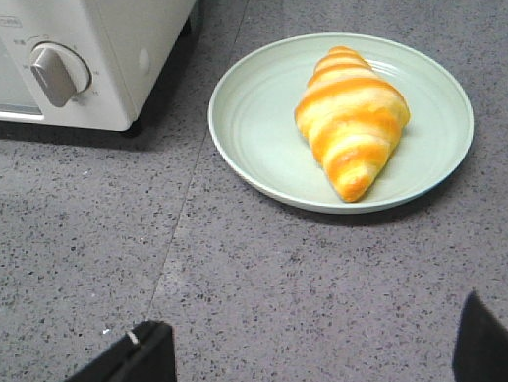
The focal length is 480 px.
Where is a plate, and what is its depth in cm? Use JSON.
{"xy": [254, 100], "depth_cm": 40.1}
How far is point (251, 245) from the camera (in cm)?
32.1
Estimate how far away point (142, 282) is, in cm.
30.3
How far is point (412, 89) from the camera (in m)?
0.41
